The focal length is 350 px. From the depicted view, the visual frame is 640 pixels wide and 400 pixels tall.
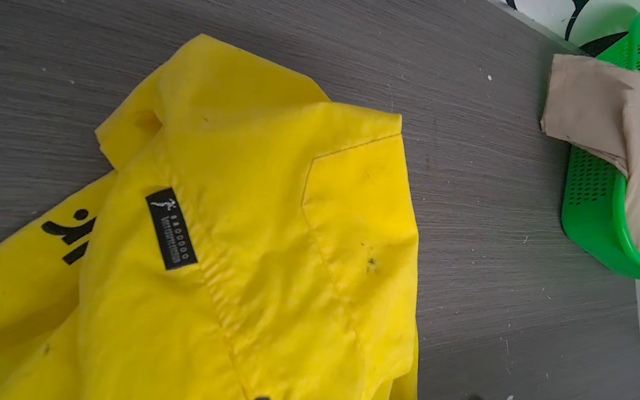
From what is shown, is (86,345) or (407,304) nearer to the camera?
(86,345)

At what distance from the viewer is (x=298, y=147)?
0.196 metres

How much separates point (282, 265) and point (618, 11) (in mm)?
691

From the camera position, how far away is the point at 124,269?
0.168 m

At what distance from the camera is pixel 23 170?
0.239 metres

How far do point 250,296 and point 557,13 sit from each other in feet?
2.123

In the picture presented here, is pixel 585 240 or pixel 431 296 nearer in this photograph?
pixel 431 296

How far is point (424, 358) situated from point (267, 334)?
24.3 cm

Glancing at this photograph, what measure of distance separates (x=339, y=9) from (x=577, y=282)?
0.490 m

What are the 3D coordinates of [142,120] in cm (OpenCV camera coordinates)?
(-10.8, -4.5, 23.2)

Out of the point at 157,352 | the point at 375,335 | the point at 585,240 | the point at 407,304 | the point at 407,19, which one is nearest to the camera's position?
the point at 157,352

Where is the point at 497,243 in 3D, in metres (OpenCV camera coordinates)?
(0.226, 0.052, 0.413)

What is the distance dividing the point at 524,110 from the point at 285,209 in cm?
44.5

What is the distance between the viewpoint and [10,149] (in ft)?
0.780

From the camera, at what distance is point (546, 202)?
1.543 ft

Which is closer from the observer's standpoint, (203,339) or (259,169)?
(203,339)

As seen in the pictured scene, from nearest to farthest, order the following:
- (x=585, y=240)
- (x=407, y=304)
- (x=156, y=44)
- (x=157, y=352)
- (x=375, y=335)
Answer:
(x=157, y=352) → (x=375, y=335) → (x=407, y=304) → (x=156, y=44) → (x=585, y=240)

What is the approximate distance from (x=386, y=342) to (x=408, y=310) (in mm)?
25

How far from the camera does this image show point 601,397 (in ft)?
1.535

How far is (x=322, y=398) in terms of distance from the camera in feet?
0.529

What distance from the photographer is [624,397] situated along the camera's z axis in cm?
49.6

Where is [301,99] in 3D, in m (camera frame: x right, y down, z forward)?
(-0.010, -0.057, 0.219)

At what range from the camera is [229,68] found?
215 millimetres
